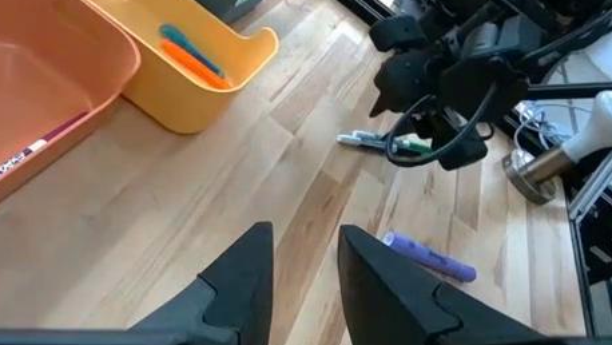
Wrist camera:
Compared to the surface at column 265, row 84, how much farther from the lens is the surface at column 548, row 269? In metres, please.
=> 0.098 m
Tell me how far into the scene the surface at column 118, row 305 sits, measured from the camera. In metres, please.
=> 0.288 m
How much farther from the camera is the surface at column 261, row 134 than the surface at column 298, row 329? In metres, please.
=> 0.110 m
